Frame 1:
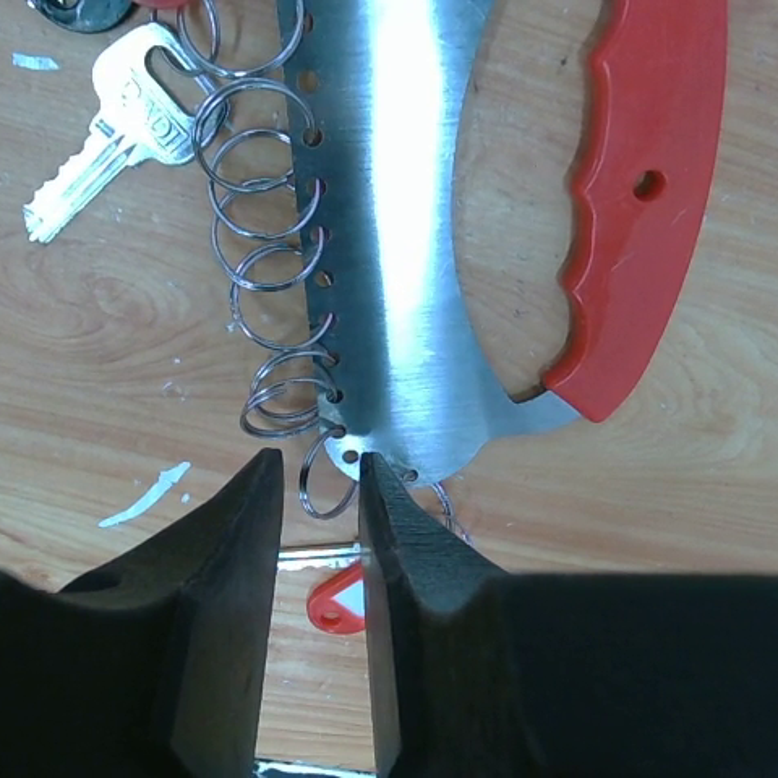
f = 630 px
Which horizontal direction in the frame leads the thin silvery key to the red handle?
Right
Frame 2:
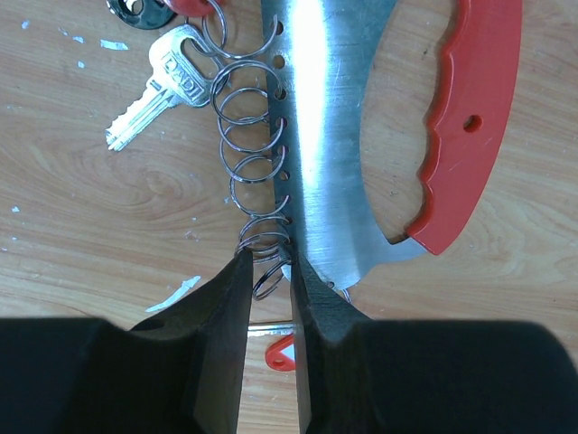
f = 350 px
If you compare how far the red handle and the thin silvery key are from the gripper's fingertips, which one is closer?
The thin silvery key
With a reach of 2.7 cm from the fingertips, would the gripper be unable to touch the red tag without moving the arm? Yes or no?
Yes
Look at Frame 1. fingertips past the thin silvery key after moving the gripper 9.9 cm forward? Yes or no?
Yes
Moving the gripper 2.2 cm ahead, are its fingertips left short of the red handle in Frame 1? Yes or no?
Yes
